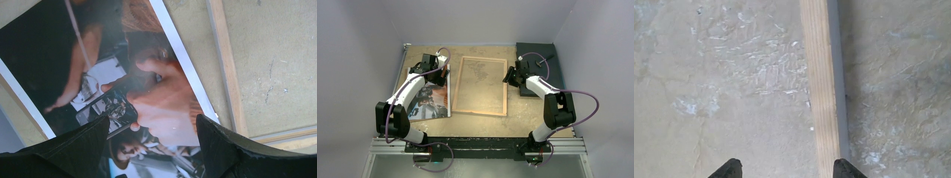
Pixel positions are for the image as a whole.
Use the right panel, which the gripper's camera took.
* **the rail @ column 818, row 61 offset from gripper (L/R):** right by 1.7 centimetres
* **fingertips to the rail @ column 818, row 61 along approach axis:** 5.4 centimetres
